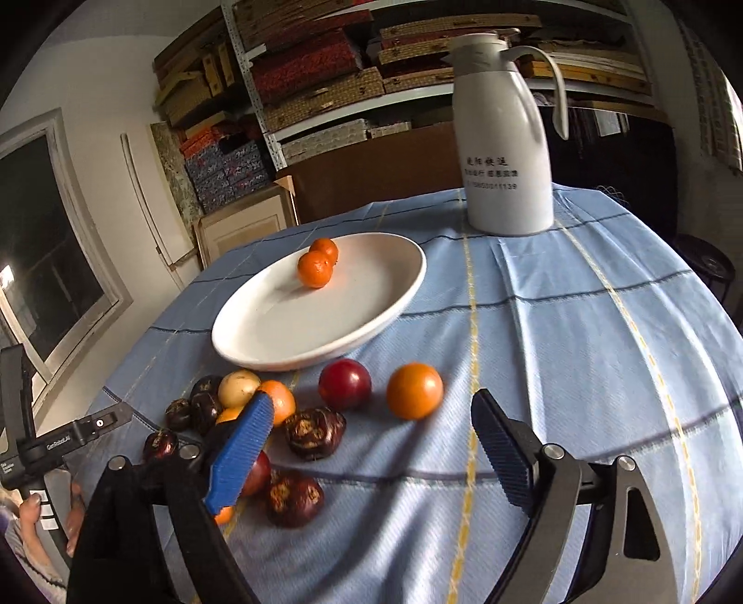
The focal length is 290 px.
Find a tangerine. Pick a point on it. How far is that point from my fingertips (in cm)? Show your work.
Where the fingertips would meet: at (376, 395), depth: about 12.9 cm
Tangerine: at (313, 267), depth: about 34.3 cm
Ahead = object depth - fingertip depth = 34.3 - 12.9 = 21.4 cm
Right of the fingertips: about -7.5 cm
Down from the fingertips: about -9.6 cm
Straight-line distance = sqrt(ahead^2 + right^2 + down^2) = sqrt(21.4^2 + (-7.5)^2 + (-9.6)^2) = 24.6 cm
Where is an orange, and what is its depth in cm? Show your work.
Location: (413, 386)
Edge pixels: (386, 391), (443, 391)
Apparent span = 443 - 386 = 57 px
Real span: about 3.7 cm
Distance from the camera = focal length * real span / apparent span = 290 * 3.7 / 57 = 18.8 cm
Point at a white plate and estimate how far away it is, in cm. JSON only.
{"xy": [277, 324], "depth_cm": 32.9}
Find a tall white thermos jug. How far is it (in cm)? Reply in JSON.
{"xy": [501, 141], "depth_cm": 28.7}
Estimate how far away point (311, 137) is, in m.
1.082
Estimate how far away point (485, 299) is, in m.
0.267
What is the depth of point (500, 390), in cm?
18.4
